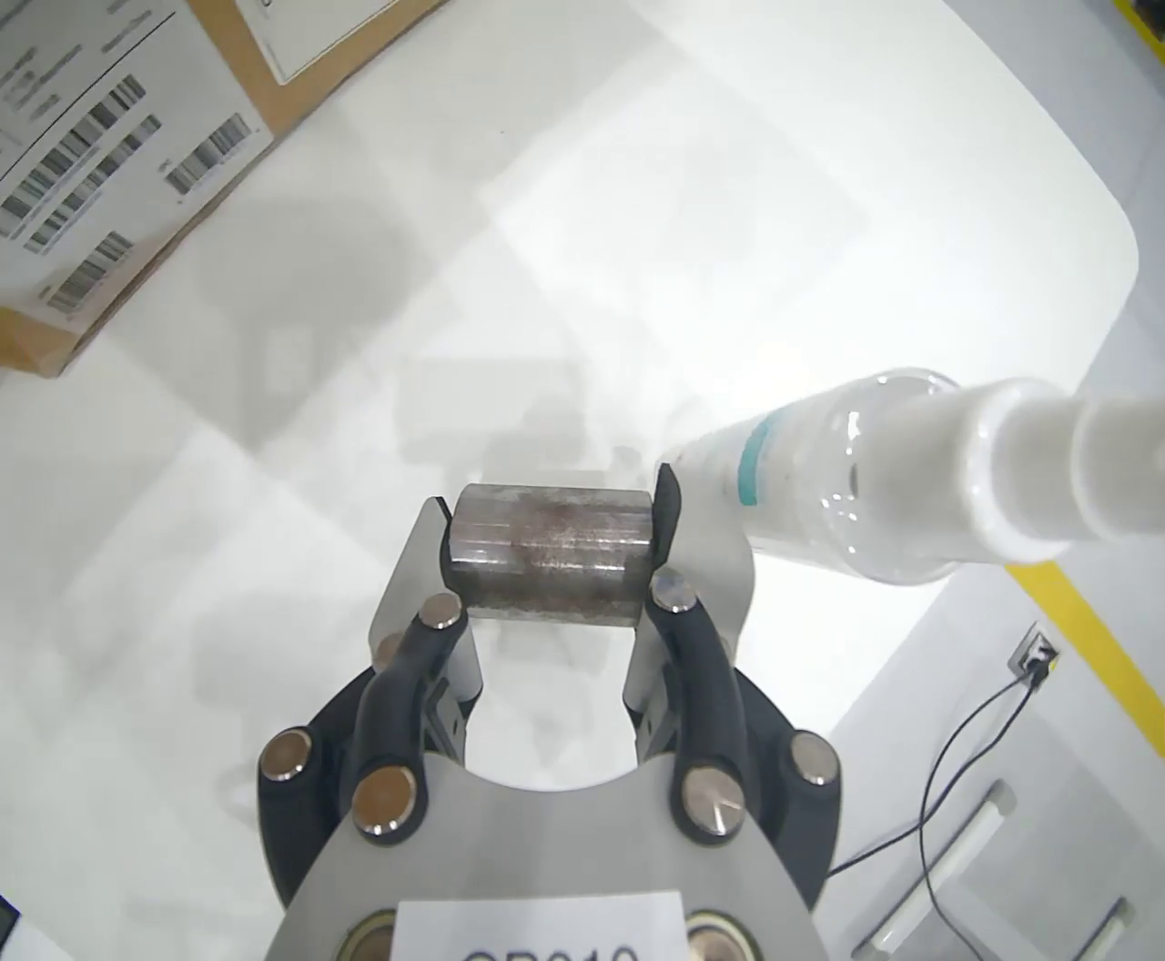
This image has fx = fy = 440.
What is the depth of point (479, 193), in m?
0.164
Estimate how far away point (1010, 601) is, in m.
0.828
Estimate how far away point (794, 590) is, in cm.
17.3
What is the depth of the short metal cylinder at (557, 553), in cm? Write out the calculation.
Actual size ≈ 4.5 cm
Opposite edges: (449, 548), (650, 559)
Size in the image = √((650 - 449)² + (559 - 548)²) = 201 px
Depth = focal length · actual size / size in the image = 440 · 4.5 / 201 = 9.9 cm
